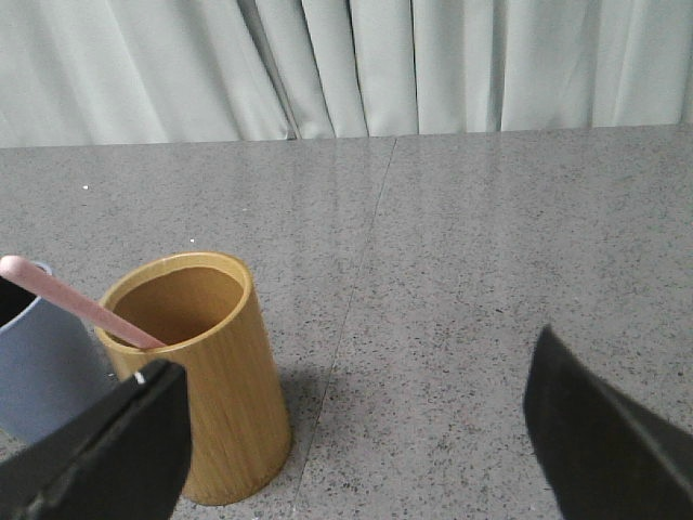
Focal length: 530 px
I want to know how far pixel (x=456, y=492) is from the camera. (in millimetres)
309
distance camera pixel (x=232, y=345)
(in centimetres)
27.1
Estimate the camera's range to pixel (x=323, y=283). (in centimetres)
48.8
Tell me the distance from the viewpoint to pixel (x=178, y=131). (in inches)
32.0
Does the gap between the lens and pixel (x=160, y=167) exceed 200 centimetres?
No.
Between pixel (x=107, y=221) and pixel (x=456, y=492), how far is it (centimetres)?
50.4
